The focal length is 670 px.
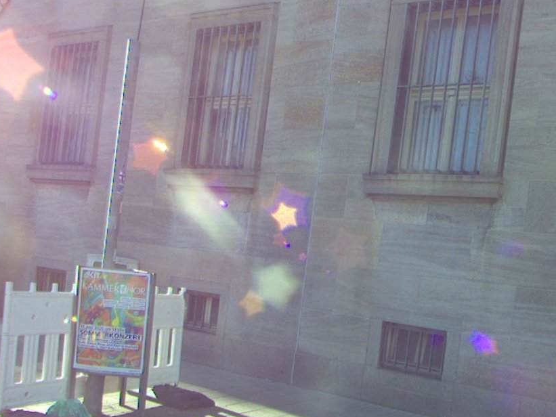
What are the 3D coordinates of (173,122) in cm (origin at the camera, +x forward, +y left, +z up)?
(1023, 149, 117)

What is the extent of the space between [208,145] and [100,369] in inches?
175

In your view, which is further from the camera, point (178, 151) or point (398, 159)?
point (178, 151)

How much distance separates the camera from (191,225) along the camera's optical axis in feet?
31.8

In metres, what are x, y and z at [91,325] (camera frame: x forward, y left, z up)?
(5.90, 1.59, -0.98)

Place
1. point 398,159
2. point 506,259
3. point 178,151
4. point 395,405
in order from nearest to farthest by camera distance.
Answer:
point 506,259, point 395,405, point 398,159, point 178,151

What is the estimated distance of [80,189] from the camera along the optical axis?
1130 centimetres

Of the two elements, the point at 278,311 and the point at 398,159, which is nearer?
the point at 398,159

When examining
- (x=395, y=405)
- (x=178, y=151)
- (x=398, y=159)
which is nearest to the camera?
(x=395, y=405)

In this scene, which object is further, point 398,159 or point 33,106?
point 33,106

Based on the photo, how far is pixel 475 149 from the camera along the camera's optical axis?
299 inches

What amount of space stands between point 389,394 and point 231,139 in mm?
4318

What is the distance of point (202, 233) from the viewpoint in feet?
31.3

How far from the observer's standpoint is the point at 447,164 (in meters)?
7.75

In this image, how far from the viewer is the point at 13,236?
12.3 m

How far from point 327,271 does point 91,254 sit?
448 cm

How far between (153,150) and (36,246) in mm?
3035

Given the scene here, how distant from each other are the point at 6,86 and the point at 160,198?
4528 millimetres

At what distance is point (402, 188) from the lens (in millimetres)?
7583

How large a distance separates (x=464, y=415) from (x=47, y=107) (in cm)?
868

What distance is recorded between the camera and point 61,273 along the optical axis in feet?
37.8

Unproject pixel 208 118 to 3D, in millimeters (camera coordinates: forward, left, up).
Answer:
(10190, 972, 1243)

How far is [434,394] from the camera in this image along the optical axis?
7.04 meters
